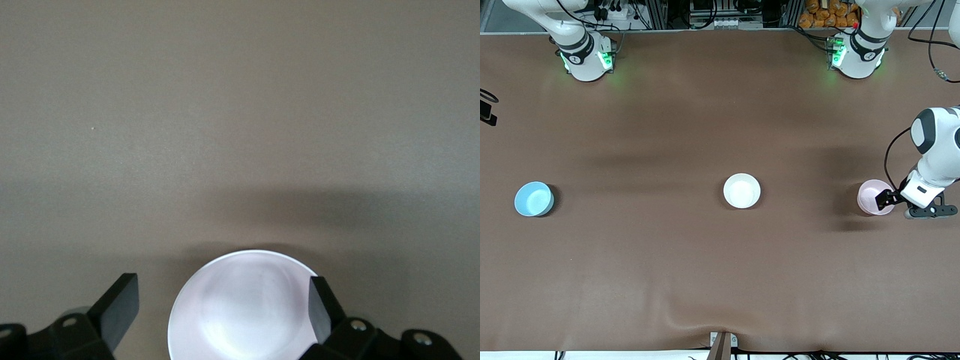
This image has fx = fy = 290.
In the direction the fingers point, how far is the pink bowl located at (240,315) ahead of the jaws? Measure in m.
0.069 metres
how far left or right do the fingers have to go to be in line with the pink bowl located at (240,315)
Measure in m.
Right: 0.009 metres
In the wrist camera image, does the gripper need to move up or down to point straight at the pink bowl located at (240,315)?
Down
